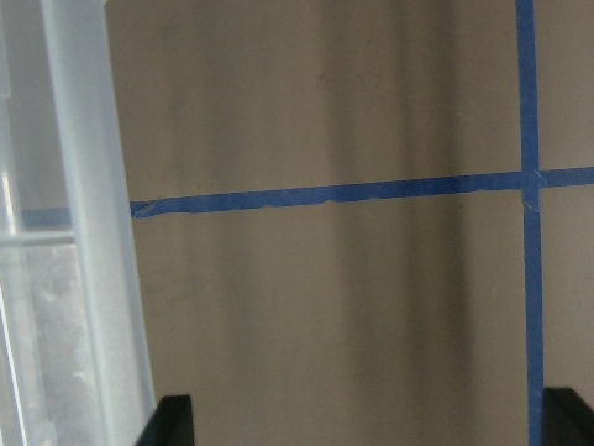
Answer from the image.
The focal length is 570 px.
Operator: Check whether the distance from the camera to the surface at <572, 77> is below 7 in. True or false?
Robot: False
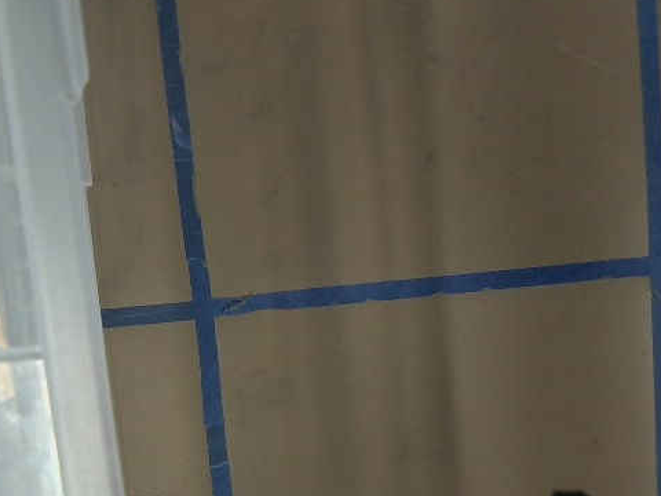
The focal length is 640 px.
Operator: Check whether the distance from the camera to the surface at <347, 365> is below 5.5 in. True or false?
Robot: False
